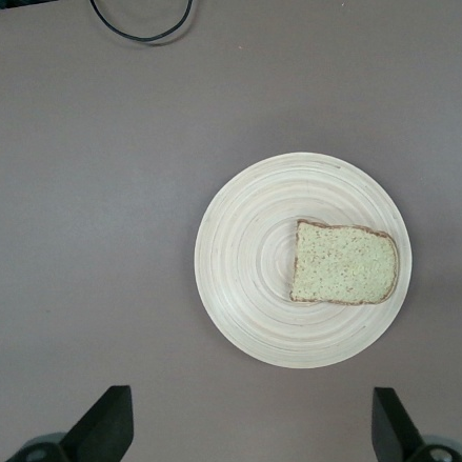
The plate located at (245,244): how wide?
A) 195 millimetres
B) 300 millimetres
B
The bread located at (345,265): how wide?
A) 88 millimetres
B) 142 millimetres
B
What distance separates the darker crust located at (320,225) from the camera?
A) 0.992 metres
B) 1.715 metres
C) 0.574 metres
C
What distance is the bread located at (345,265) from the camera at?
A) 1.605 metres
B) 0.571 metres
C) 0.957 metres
B
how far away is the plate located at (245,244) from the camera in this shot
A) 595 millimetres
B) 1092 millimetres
A
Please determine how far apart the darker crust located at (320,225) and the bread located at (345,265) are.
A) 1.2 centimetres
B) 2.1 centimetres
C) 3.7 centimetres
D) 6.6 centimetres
D
